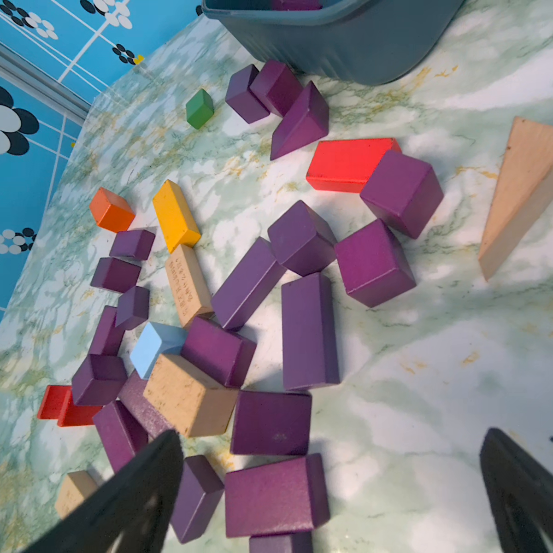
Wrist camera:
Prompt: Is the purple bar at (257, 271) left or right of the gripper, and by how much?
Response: Close to 0.046 meters to the left.

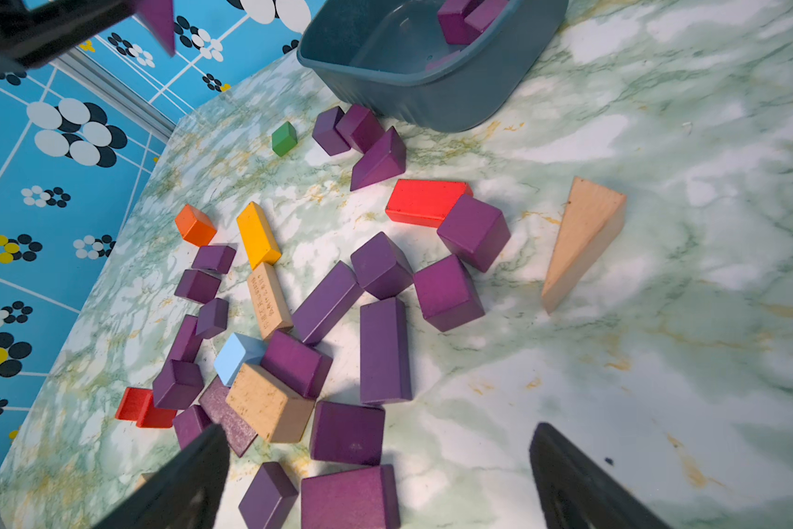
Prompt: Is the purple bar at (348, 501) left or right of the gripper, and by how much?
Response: Close to 0.013 meters to the left.

